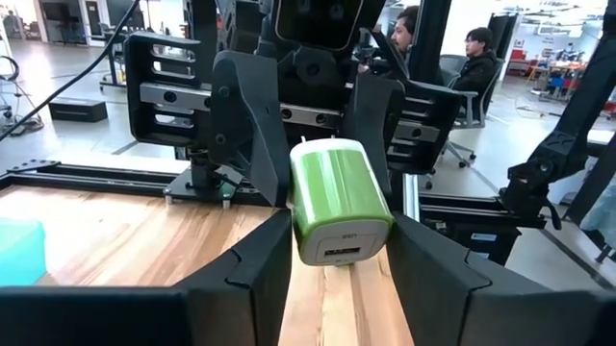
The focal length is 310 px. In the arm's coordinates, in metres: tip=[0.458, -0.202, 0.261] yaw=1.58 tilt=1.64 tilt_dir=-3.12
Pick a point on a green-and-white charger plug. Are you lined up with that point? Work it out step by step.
Green-and-white charger plug: at (343, 219)
Spot straight below the gripper: (338, 230)
Gap right in the picture ≈ -0.002 m
Gap up in the picture ≈ -0.016 m (as if seen from straight overhead; perspective puts the point's pixel above the landing spot)
Picture right, in the arm's axes = (cos(yaw), sin(yaw)) = (cos(1.58), sin(1.58)) = (-0.009, 1.000)
Picture up, in the arm's axes = (-sin(yaw), cos(yaw)) = (-1.000, -0.009)
Move = gap right × picture right + gap up × picture up = -0.002 × (-0.009, 1.000) + (-0.016) × (-1.000, -0.009) = (0.016, -0.002) m
Goal = tip + move = (0.458, -0.202) + (0.016, -0.002) = (0.474, -0.204) m
Length of the move = √(0.016² + (-0.002)²) = 0.016 m
Lined up (within 0.02 m)? 0.016 < 0.02, so yes
